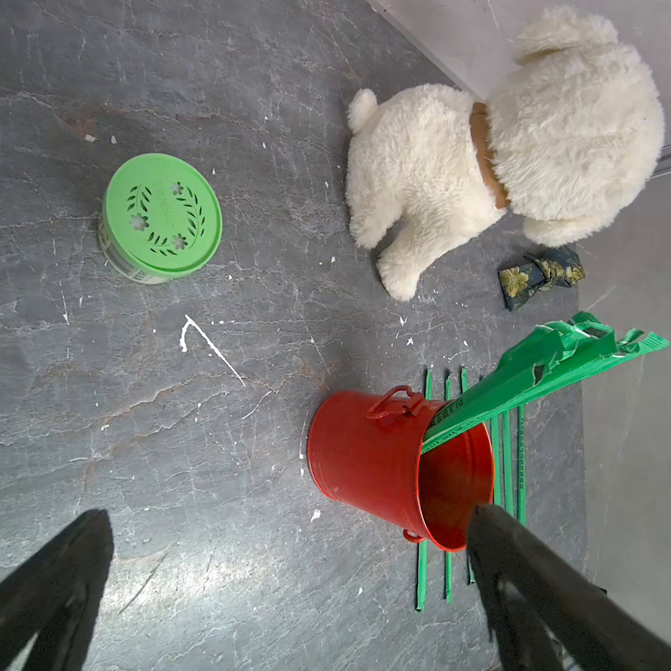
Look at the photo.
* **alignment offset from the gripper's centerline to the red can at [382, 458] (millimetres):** right by 62 and down by 105
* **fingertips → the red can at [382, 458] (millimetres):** 175
